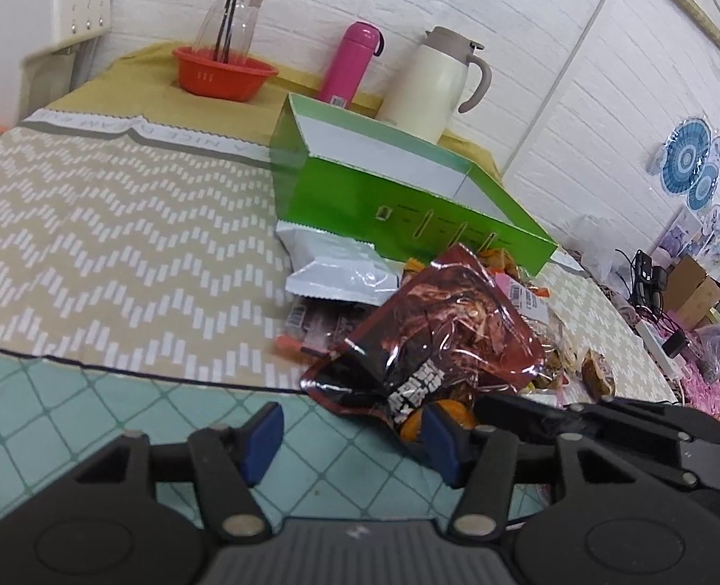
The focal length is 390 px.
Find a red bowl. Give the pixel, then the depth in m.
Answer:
(222, 72), 0.493 m

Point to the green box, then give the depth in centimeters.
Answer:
(402, 196), 29.8 centimeters

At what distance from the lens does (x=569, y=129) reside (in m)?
0.85

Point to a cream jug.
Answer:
[439, 85]

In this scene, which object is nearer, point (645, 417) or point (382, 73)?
point (645, 417)

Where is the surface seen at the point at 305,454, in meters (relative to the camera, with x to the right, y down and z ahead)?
(-0.025, 0.074, 0.168)

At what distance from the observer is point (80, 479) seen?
60mm

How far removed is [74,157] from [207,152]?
14.0 cm

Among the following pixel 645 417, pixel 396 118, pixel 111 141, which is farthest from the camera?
pixel 396 118

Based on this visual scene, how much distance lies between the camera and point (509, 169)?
89.9 centimetres

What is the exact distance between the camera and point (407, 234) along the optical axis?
0.33m

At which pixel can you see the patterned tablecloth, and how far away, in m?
[85,228], 0.211 m

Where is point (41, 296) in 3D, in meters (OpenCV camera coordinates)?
(-0.171, -0.001, 0.160)

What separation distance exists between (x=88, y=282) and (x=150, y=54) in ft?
2.03

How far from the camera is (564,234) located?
1.08 m

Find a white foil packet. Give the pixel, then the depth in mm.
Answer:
[339,270], 226 mm

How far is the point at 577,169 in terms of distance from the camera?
93.7 centimetres

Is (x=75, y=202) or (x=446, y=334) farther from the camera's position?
(x=75, y=202)

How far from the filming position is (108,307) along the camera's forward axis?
17.9 centimetres

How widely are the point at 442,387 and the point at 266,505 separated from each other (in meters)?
0.09

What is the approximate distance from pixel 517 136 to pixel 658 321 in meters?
0.74

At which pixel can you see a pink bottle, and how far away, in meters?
(349, 64), 0.618 meters

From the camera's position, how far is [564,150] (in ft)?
2.92
